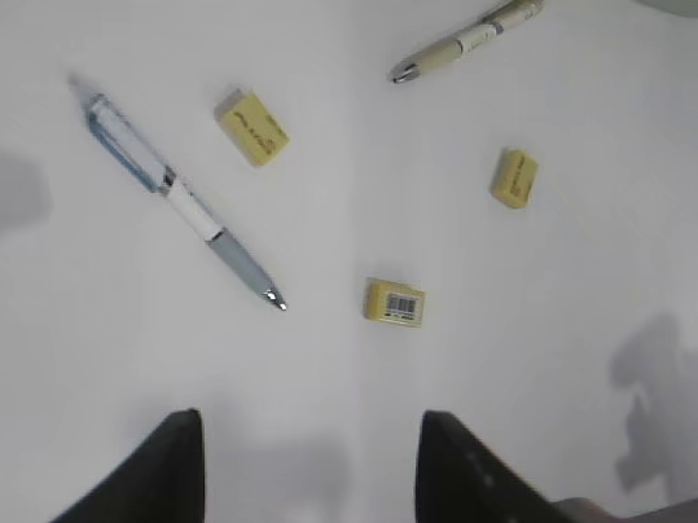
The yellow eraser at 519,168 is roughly 2.5cm across.
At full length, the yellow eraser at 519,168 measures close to 3.5cm.
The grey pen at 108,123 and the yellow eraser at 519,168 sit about 25.4cm from each other.
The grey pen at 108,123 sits 29.0cm from the camera.
